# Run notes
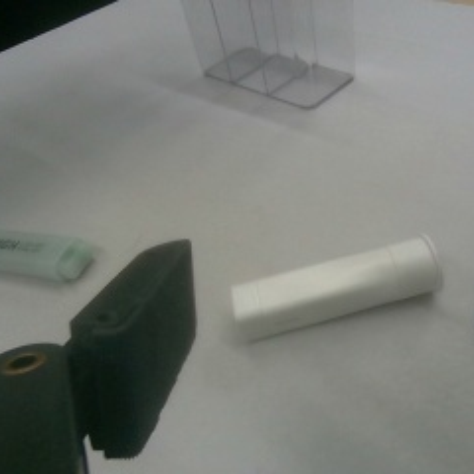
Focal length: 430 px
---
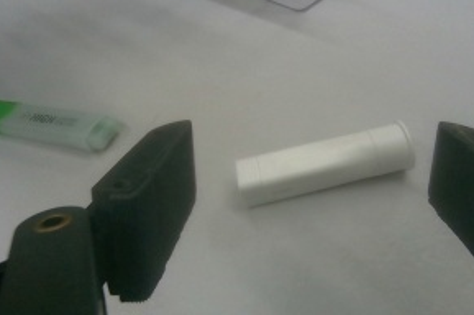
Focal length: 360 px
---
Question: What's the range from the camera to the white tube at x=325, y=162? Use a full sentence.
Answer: The z-distance from the camera to the white tube at x=325, y=162 is 17.7 centimeters.

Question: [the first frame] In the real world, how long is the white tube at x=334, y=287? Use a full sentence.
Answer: The longest side of the white tube at x=334, y=287 is approximately 8.8 centimeters.

